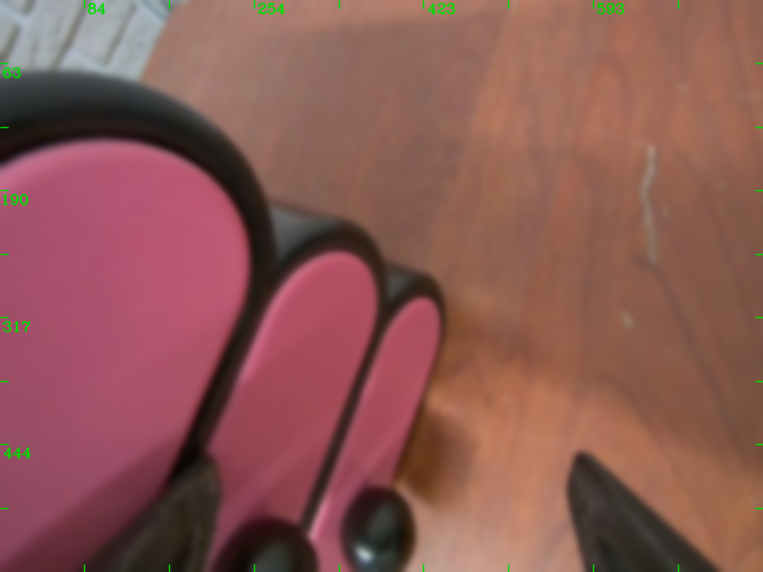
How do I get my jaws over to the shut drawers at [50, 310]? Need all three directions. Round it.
5 cm left, 6 cm up and 1 cm back
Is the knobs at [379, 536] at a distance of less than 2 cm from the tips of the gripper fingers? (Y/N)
N
